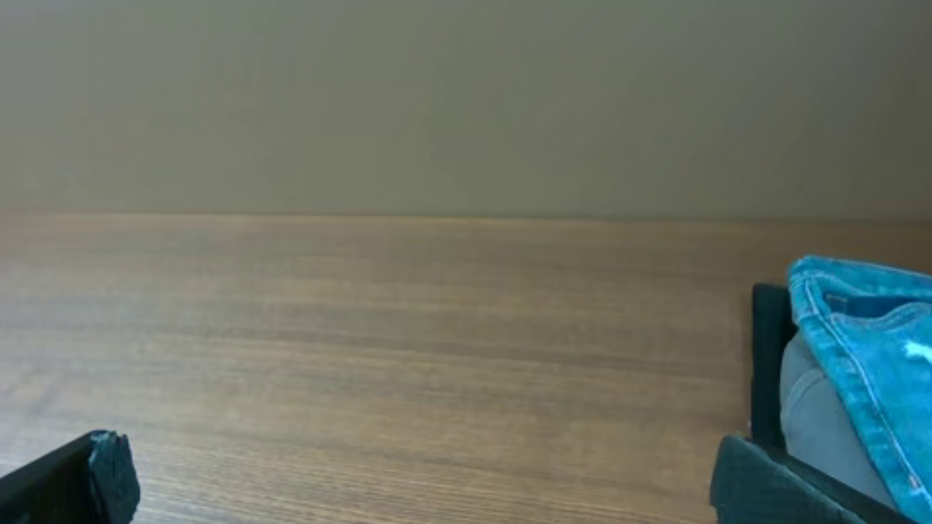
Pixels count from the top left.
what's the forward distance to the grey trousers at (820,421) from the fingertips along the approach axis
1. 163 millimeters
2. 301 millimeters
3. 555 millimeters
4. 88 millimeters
1. 163 millimeters
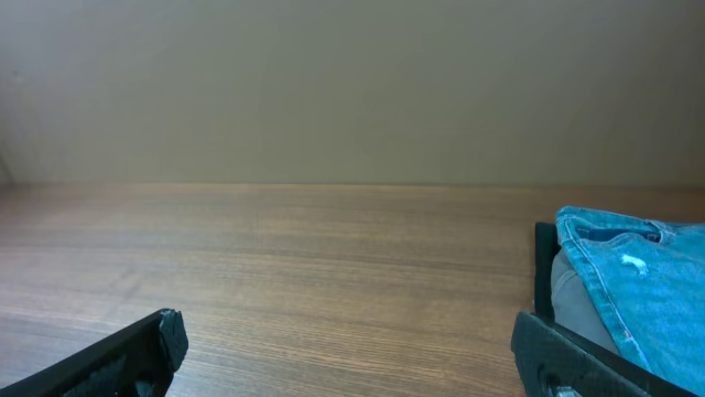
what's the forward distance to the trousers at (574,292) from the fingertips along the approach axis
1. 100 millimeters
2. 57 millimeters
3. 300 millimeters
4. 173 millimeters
4. 173 millimeters
